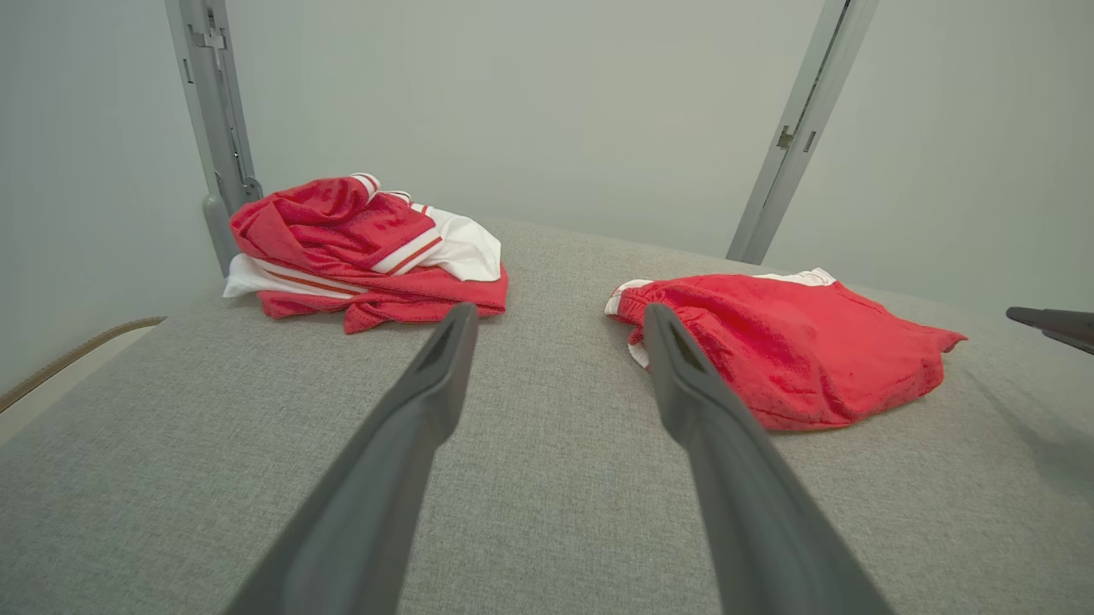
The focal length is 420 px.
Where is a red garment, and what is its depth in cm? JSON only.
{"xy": [332, 229], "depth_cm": 32.2}
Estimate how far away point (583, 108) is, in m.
0.716
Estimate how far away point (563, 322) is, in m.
0.335
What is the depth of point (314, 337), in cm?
29.1
